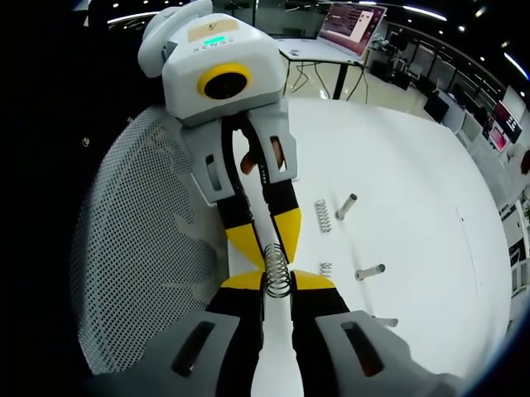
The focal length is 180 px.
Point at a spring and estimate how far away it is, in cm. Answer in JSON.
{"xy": [323, 215], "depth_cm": 26.8}
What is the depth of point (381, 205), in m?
0.283
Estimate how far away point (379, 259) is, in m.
0.228
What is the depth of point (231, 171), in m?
0.130
